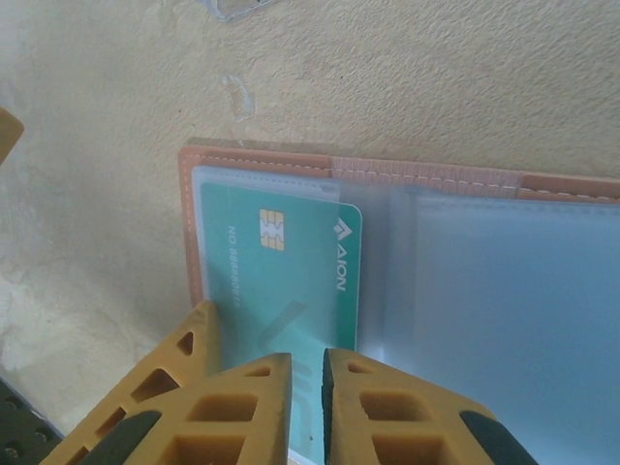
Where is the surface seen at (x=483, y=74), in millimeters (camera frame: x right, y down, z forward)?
(36, -32, 77)

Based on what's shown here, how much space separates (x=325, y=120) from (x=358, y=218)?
27 mm

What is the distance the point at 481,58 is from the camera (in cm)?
7.6

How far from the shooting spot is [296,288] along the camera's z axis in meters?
0.106

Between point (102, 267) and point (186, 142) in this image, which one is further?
point (102, 267)

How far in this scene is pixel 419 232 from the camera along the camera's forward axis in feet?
0.285

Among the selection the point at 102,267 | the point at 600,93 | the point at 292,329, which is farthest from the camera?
the point at 102,267

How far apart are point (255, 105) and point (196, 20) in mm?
32

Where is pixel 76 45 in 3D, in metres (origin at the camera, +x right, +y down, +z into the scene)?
(-0.090, -0.072, 0.148)

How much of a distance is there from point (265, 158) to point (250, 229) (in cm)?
2.1

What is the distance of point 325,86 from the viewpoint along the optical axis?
0.315 ft

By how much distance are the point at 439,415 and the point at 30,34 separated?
20.7 centimetres

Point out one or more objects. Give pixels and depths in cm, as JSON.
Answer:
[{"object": "teal credit card", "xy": [290, 276], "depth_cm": 10.6}]

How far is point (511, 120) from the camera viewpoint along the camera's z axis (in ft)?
0.250

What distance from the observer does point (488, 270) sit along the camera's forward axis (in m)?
0.078

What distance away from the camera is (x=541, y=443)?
0.282ft

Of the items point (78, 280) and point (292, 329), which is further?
point (78, 280)

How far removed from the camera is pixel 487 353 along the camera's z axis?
0.084 meters
